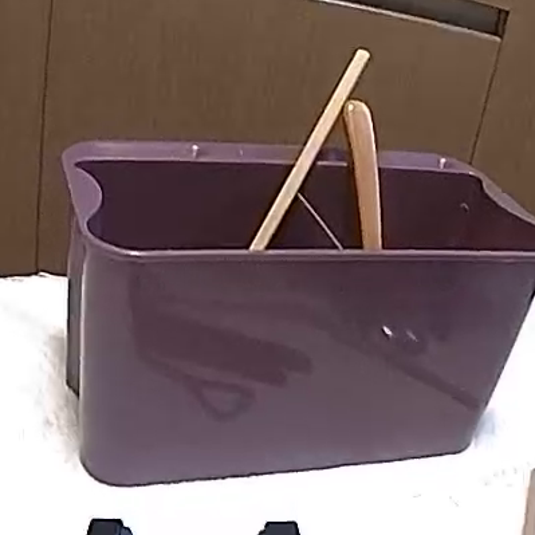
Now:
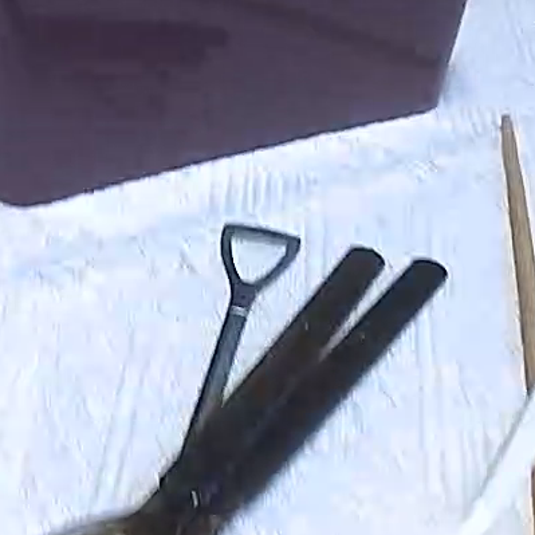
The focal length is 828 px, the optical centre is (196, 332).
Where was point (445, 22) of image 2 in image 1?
[490, 370]
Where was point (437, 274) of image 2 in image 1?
out of view
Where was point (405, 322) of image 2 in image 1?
out of view
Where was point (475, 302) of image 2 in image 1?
out of view
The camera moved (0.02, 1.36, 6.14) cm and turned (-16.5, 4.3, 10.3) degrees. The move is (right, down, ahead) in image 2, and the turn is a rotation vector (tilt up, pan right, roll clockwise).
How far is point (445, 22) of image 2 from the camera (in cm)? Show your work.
In image 1: (490, 370)
Lens distortion: too large to triangulate
Depth by eye ≈ 27.2 cm
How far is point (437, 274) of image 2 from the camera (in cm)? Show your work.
In image 1: out of view, so can't triangulate
Depth by eye ≈ 24.4 cm
